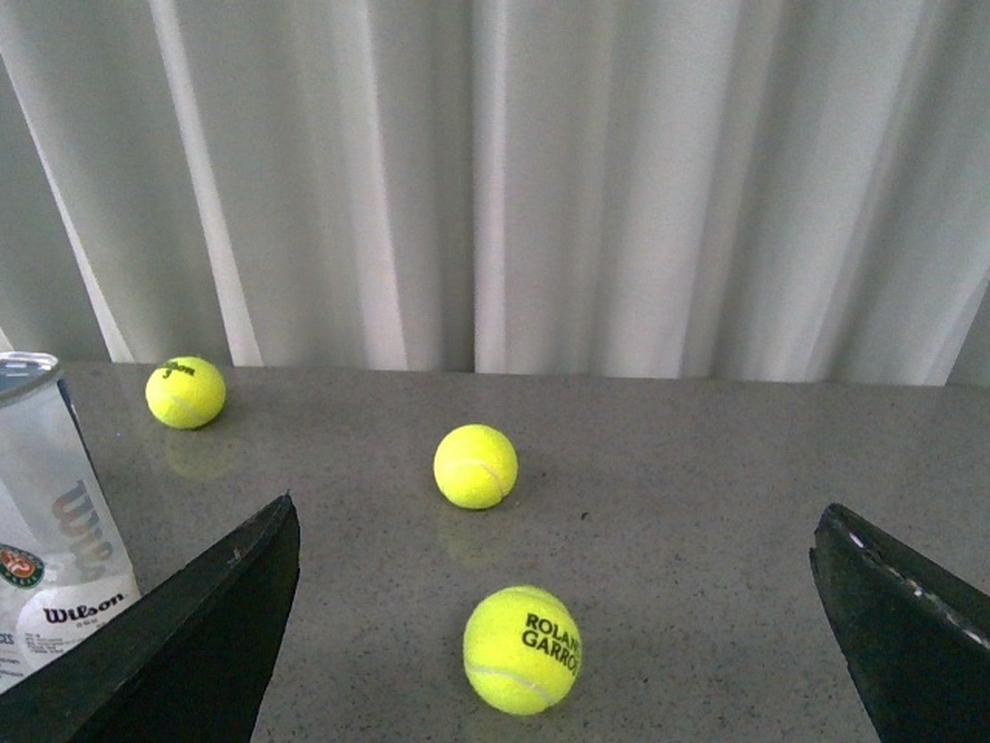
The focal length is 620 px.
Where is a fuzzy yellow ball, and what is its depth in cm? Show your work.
Position in the image: (183, 390)
Endpoints: (185, 356), (185, 427)
Apparent size = 427 - 356 = 71 px
True size: about 6.8 cm
Distance from the camera = focal length * true size / apparent size = 620 * 6.8 / 71 = 59.4 cm
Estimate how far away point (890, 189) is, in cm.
60.9
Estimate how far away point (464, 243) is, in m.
0.66
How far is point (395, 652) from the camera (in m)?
0.39
